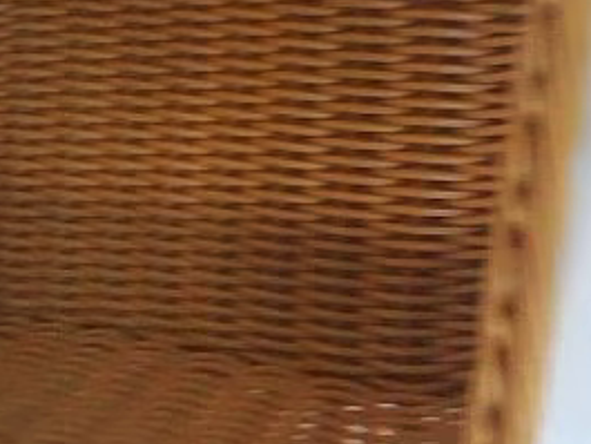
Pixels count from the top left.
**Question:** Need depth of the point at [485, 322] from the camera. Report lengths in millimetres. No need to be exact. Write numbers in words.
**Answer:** Two hundred forty-one millimetres.

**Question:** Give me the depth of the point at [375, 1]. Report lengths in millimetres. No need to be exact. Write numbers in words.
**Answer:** Three hundred forty-four millimetres.

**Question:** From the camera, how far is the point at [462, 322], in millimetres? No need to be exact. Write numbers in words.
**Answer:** Three hundred thirty-six millimetres.

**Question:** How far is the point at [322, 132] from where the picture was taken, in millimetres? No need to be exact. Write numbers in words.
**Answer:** Three hundred fifty-five millimetres.

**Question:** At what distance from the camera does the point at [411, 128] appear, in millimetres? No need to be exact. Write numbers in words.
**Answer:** Three hundred forty-two millimetres.

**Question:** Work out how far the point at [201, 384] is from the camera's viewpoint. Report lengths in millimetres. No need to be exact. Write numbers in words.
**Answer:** Three hundred sixty millimetres.

